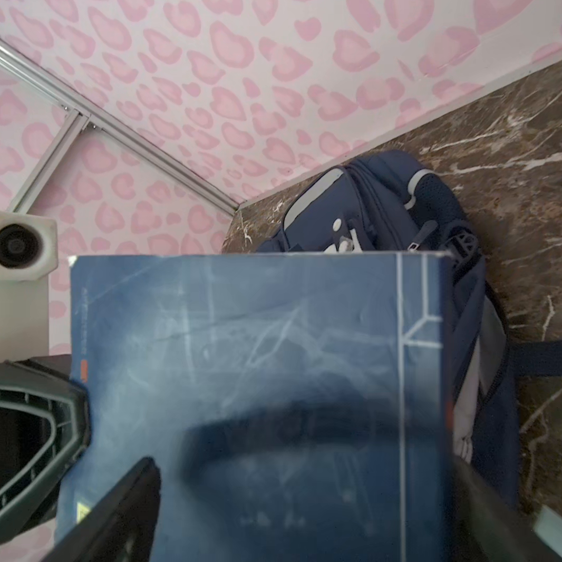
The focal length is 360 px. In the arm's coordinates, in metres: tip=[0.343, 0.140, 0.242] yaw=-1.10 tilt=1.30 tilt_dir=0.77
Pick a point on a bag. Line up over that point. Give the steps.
Bag: pixel (386, 209)
Spot straight below the gripper: (292, 449)
Gap right in the image ≈ -0.052 m (measured parallel to the ground, though from here the point appears right of the landing spot)
Gap up in the image ≈ 0.252 m
Image right, in the arm's axes = (cos(yaw), sin(yaw)) = (cos(-1.10), sin(-1.10)) = (0.454, -0.891)
Image up, in the arm's axes = (-sin(yaw), cos(yaw)) = (0.891, 0.454)
Move = gap right * image right + gap up * image up = -0.052 * (0.454, -0.891) + 0.252 * (0.891, 0.454) = (0.201, 0.161) m
Target = tip + move = (0.343, 0.140) + (0.201, 0.161) = (0.544, 0.301) m
Length of the move = sqrt(0.201^2 + 0.161^2) = 0.258 m
Lined up to begin with (within 0.02 m)? 0.258 >= 0.02, so no
